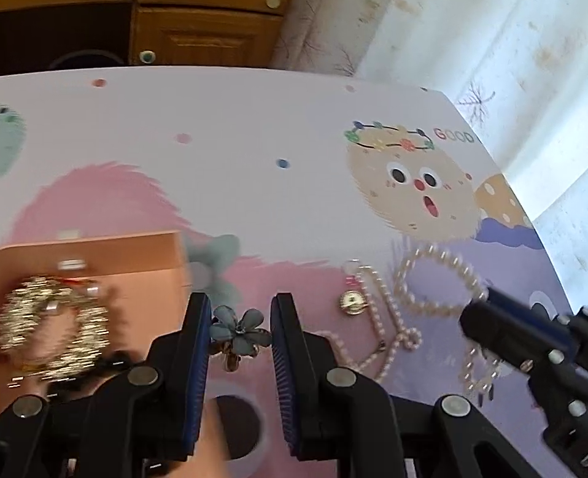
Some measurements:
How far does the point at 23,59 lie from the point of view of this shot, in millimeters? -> Looks like 694 mm.
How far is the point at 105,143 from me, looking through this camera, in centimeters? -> Somewhere near 27.9 cm.
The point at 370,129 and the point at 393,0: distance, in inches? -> Estimated: 9.6 in.
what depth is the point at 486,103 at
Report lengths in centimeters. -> Maybe 46.9 cm.
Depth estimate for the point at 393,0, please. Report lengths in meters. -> Around 0.468 m.
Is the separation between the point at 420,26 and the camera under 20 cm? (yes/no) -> No
